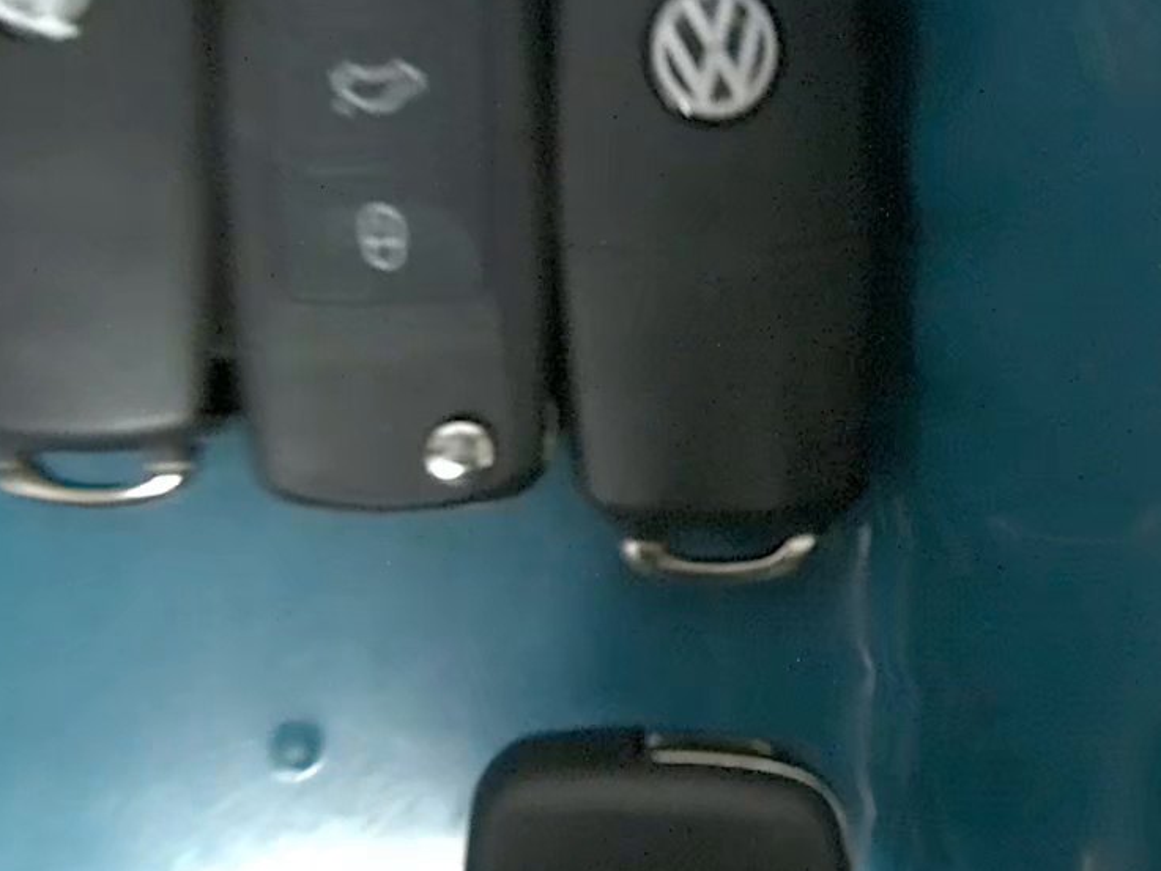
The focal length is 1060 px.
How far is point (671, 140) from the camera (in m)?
0.09
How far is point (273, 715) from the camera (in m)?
0.12
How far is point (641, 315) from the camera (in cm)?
9.4
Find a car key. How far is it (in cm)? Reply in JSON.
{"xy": [378, 7], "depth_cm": 9.2}
